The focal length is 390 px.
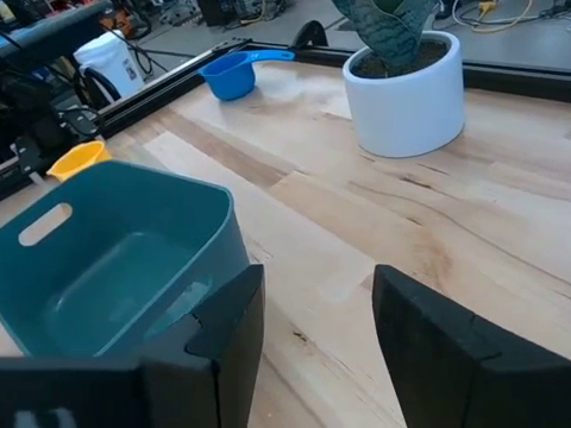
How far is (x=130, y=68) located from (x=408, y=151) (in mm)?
3379

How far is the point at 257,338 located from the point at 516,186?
264mm

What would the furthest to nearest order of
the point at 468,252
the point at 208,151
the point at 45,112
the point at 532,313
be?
the point at 45,112 → the point at 208,151 → the point at 468,252 → the point at 532,313

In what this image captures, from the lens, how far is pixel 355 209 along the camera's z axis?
31.8 centimetres

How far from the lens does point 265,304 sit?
0.272 metres

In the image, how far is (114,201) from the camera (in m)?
0.355

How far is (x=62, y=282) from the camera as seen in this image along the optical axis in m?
0.340

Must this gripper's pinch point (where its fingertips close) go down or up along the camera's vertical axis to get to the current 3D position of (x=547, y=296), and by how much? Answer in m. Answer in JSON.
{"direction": "down", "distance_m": 0.027}

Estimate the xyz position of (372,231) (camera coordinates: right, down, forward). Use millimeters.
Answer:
(66, 13, 293)

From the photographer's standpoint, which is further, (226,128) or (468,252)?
(226,128)

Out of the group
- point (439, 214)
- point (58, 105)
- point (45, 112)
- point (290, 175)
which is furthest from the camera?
point (58, 105)

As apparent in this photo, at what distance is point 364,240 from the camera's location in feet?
0.944

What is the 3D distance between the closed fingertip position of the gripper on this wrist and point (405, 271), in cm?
16.3

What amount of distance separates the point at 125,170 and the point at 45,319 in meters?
0.141

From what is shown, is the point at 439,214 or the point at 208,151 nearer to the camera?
the point at 439,214

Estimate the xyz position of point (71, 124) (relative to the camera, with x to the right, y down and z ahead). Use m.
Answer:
(-0.341, -0.143, 0.613)

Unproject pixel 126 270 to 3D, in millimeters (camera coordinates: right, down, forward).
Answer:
(-141, 50, 343)

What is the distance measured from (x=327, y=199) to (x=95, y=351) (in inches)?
8.57

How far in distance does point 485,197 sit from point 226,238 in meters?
0.192

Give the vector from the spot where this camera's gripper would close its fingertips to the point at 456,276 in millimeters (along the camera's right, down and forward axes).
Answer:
(96, 20, 132)

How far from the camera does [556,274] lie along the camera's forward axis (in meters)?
0.221

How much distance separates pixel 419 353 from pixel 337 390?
0.151 metres

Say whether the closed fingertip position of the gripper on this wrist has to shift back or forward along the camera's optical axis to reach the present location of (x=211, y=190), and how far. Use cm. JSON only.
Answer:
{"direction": "forward", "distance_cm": 14.5}

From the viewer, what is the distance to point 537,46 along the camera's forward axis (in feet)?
7.642

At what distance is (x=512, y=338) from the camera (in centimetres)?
6.5

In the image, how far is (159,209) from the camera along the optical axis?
1.089 ft

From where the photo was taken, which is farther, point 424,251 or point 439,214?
point 439,214
